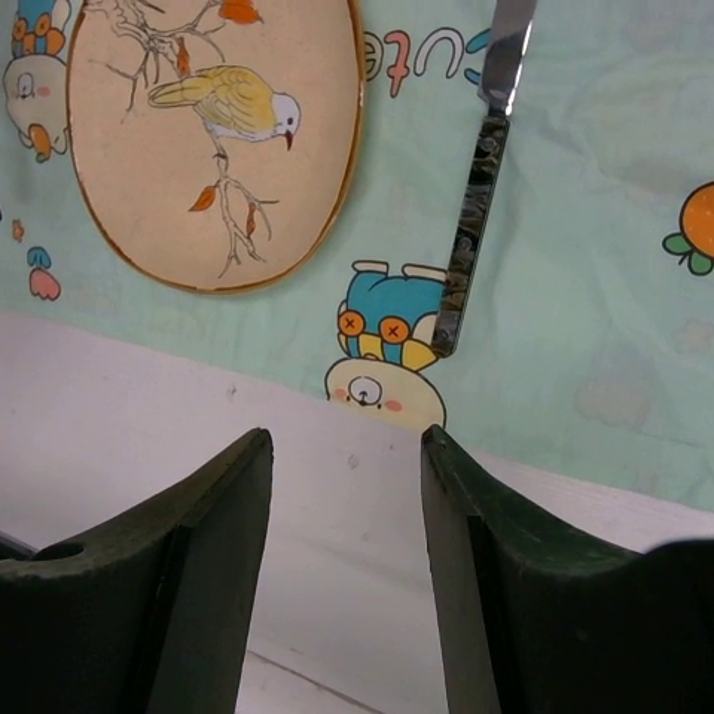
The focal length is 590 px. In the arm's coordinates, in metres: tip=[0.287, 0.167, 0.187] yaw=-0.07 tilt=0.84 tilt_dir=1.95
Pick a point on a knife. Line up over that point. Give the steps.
Knife: pixel (449, 311)
Where the gripper would land: (498, 359)
Error right in the picture ≈ -0.023 m
Error up in the picture ≈ 0.023 m
Picture right, in the arm's axes = (cos(yaw), sin(yaw)) = (cos(-0.07), sin(-0.07)) = (0.998, -0.070)
Picture up, in the arm's axes = (-sin(yaw), cos(yaw)) = (0.070, 0.998)
Move = error right × picture right + error up × picture up = -0.023 × (0.998, -0.070) + 0.023 × (0.070, 0.998) = (-0.021, 0.025) m
New position = tip + move = (0.287, 0.167) + (-0.021, 0.025) = (0.266, 0.192) m
Length of the move = √((-0.021)² + 0.025²) = 0.033 m
Lined up already (within 0.02 m)? 0.033 ≥ 0.02, so no
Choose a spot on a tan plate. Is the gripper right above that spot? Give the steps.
Tan plate: pixel (216, 110)
Where the gripper would land: (498, 359)
Error right in the picture ≈ -0.154 m
Error up in the picture ≈ 0.134 m
Picture right, in the arm's axes = (cos(yaw), sin(yaw)) = (cos(-0.07), sin(-0.07)) = (0.998, -0.070)
Picture up, in the arm's axes = (-sin(yaw), cos(yaw)) = (0.070, 0.998)
Move = error right × picture right + error up × picture up = -0.154 × (0.998, -0.070) + 0.134 × (0.070, 0.998) = (-0.144, 0.145) m
New position = tip + move = (0.287, 0.167) + (-0.144, 0.145) = (0.143, 0.312) m
Length of the move = √((-0.144)² + 0.145²) = 0.204 m
Lined up (within 0.02 m)? 0.204 ≥ 0.02, so no
